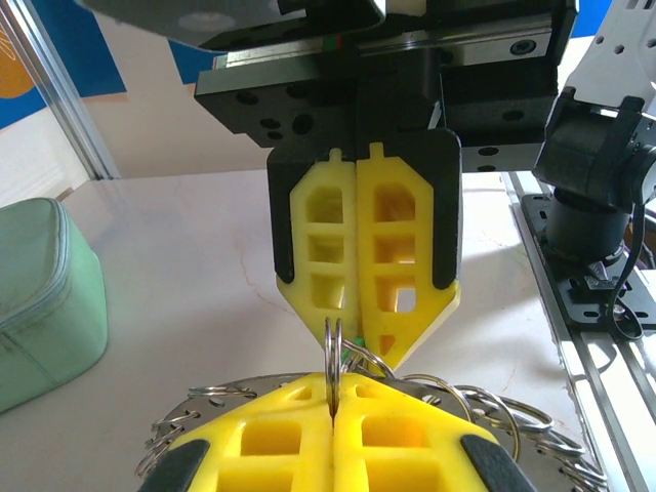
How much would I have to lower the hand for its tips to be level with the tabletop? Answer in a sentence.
To bring its tips level with the tabletop, the hand must descend 0.194 meters.
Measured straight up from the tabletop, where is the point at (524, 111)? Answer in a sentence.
Relative to the tabletop, the height of the point at (524, 111) is 0.229 meters.
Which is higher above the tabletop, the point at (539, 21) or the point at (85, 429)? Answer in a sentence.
Of the point at (539, 21) and the point at (85, 429), the point at (539, 21) is higher.
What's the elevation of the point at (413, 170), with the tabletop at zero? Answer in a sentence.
Relative to the tabletop, the height of the point at (413, 170) is 0.228 meters.
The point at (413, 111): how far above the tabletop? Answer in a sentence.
Measured up from the tabletop, the point at (413, 111) is at 0.240 meters.
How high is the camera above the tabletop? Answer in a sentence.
The camera is 0.277 meters above the tabletop.
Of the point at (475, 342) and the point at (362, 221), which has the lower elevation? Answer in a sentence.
The one that's lower is the point at (475, 342).
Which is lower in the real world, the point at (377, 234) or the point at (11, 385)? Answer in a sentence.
Of the point at (377, 234) and the point at (11, 385), the point at (11, 385) is lower.
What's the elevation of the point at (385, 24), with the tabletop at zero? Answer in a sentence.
Relative to the tabletop, the height of the point at (385, 24) is 0.258 meters.
